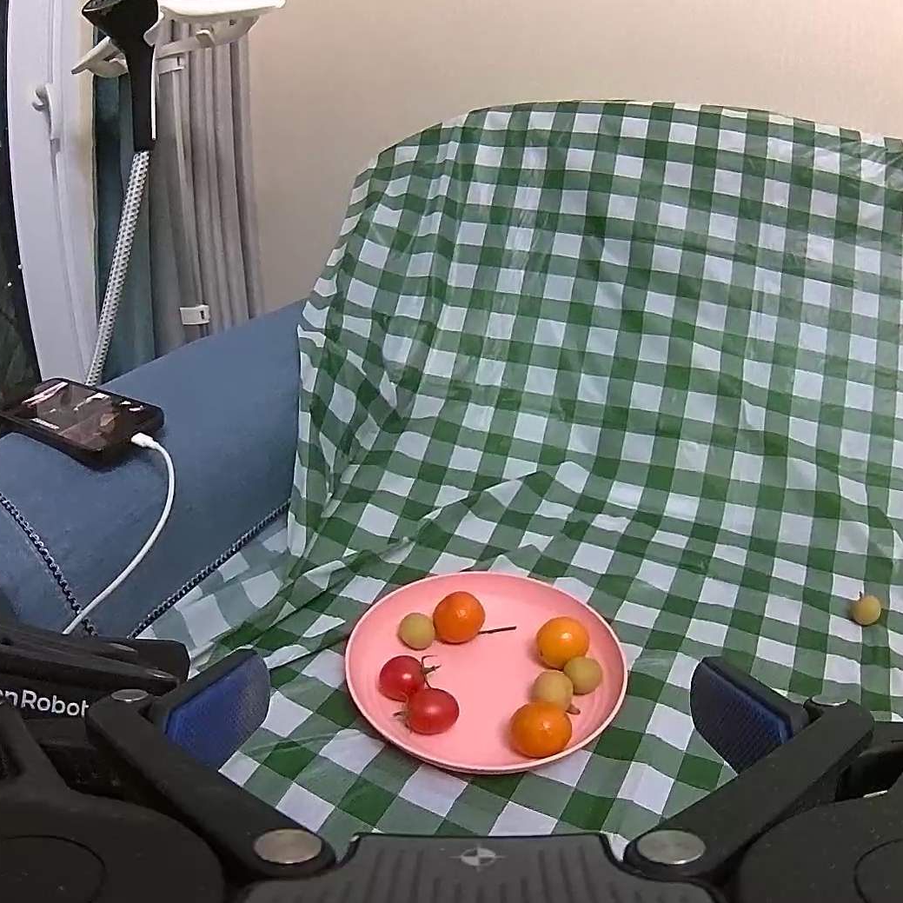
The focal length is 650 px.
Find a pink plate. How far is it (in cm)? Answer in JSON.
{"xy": [489, 674], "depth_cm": 47.0}
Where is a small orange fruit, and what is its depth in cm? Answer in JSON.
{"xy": [461, 615], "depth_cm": 48.6}
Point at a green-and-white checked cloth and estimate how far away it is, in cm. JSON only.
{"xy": [716, 372], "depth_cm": 68.2}
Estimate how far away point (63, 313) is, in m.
1.02
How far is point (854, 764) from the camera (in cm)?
7.5
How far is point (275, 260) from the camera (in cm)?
116.2
